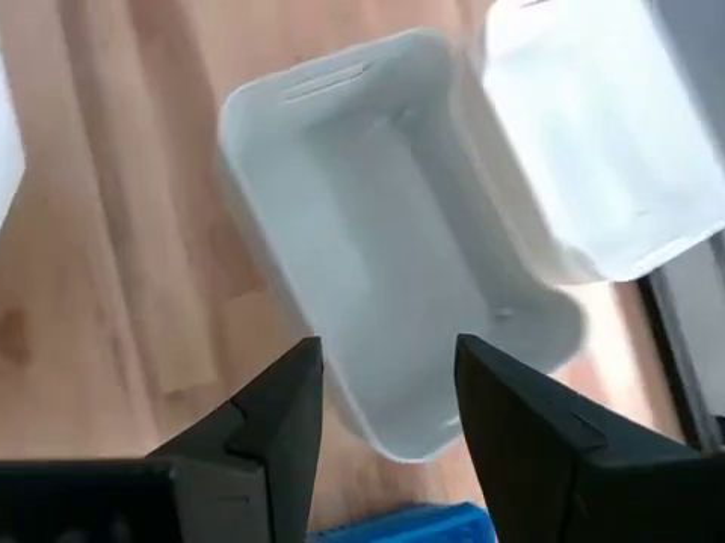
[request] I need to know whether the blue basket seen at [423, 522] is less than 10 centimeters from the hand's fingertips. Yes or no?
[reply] no
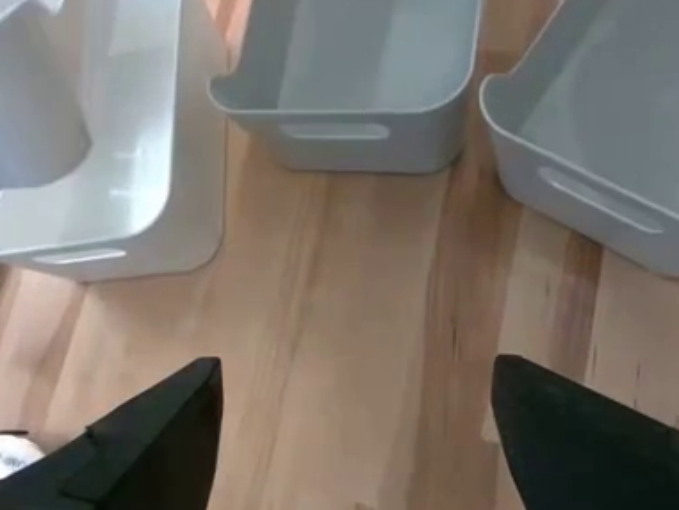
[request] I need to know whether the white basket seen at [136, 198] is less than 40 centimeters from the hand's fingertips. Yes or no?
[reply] yes
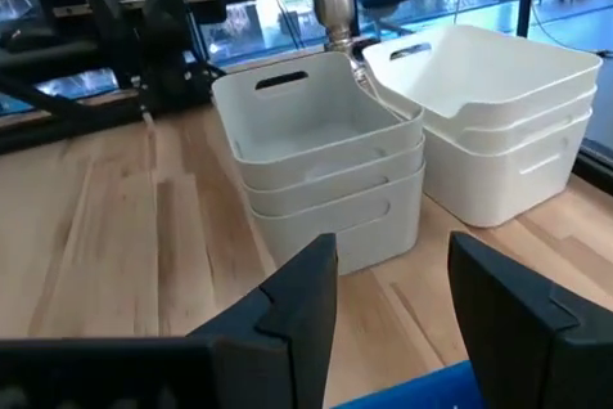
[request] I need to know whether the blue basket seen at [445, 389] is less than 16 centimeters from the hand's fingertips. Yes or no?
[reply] yes
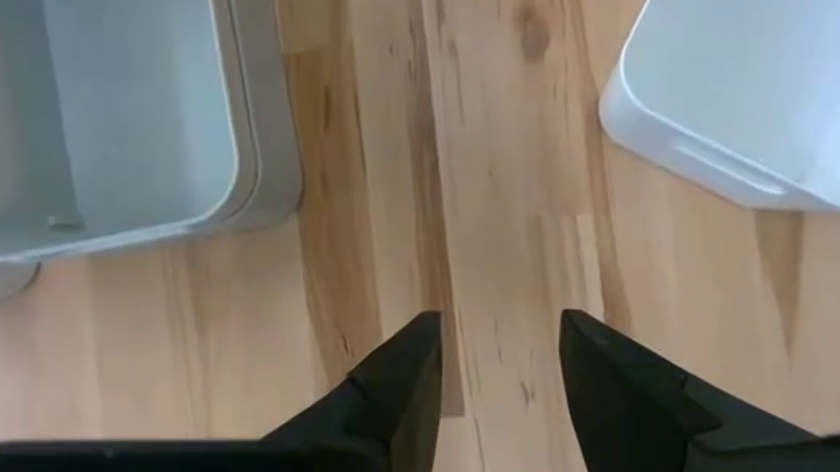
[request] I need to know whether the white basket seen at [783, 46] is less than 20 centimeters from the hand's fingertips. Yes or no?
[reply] no
